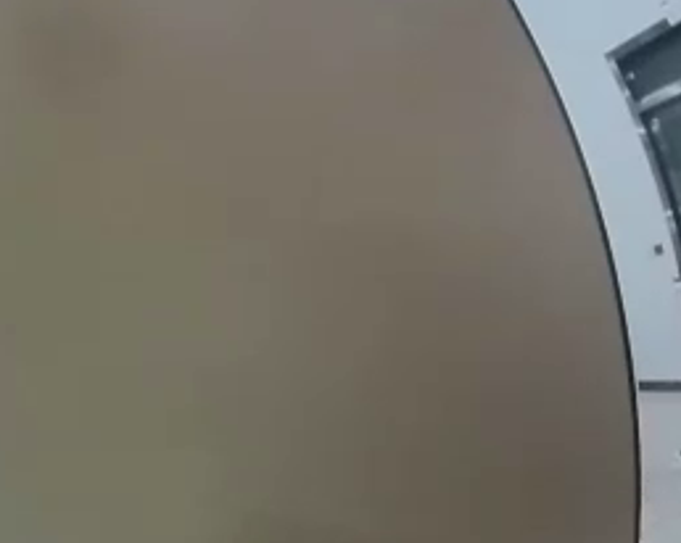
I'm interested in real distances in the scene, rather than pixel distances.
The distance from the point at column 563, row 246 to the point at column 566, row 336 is 8.4 cm.
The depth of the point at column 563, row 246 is 36.7 cm.
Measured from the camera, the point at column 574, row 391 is 33.5 cm away.
